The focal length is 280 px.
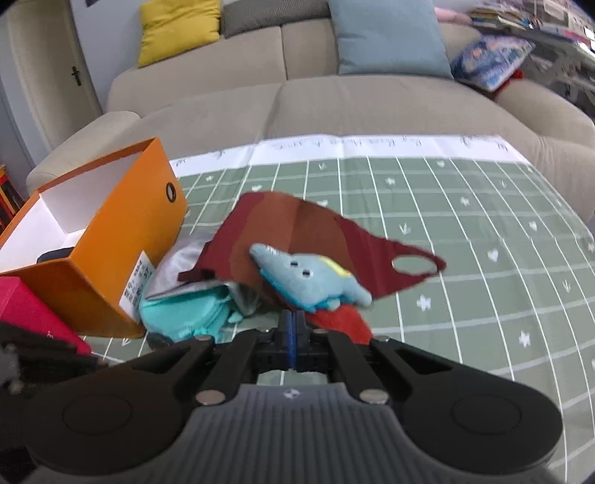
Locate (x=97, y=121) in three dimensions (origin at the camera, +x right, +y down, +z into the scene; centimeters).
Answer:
(-90.2, -59.4, 94.4)

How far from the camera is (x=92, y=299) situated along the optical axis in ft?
0.603

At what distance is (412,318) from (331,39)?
1.080 meters

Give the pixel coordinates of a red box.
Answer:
[34, 313]

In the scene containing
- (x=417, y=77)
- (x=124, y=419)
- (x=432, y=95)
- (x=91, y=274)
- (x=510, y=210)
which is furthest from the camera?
(x=417, y=77)

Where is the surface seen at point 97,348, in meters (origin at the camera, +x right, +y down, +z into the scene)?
(-0.203, 0.101, 0.224)

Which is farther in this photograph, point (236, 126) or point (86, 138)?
point (86, 138)

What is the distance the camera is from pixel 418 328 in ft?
0.659

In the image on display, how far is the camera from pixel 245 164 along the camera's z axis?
17.32 inches

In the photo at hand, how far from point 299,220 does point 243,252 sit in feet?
0.260

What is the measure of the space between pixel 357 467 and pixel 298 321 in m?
0.083

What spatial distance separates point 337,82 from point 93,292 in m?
0.833

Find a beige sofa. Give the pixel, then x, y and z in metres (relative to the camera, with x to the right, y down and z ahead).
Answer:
(335,97), at (0.106, -0.392, 0.630)

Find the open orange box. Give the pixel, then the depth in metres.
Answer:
[112,238], 0.203 metres

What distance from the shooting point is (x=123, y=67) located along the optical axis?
1.082 meters

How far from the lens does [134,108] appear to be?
1.060 m

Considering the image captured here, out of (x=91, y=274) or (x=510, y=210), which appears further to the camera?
(x=510, y=210)

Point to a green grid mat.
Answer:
[483, 261]

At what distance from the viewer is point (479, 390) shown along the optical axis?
57 mm

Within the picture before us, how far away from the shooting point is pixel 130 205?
0.234m

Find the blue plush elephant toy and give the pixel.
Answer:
(309,277)

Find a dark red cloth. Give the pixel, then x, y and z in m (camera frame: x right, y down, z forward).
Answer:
(298,231), at (0.004, -0.019, 0.270)

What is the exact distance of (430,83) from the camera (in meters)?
0.688
